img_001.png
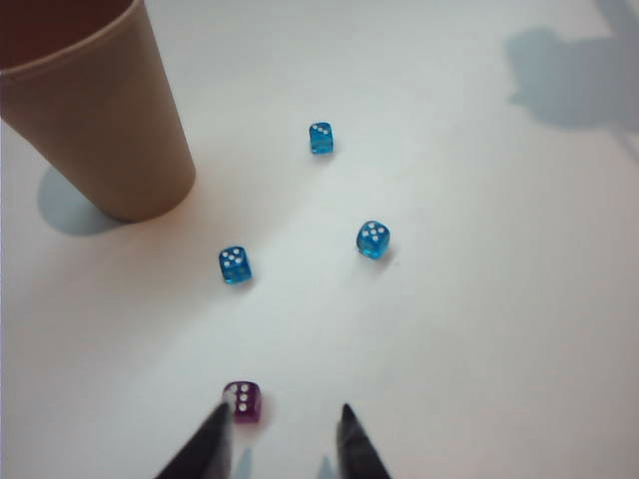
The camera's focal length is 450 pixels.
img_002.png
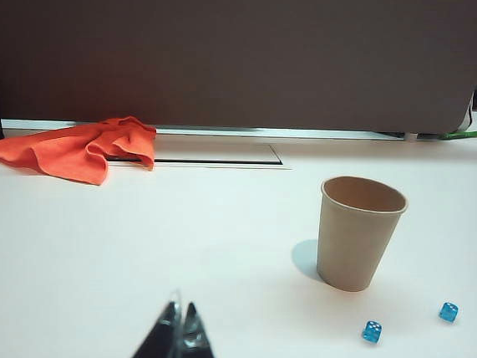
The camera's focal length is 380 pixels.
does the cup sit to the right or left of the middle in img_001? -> Left
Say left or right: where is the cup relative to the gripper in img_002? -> Right
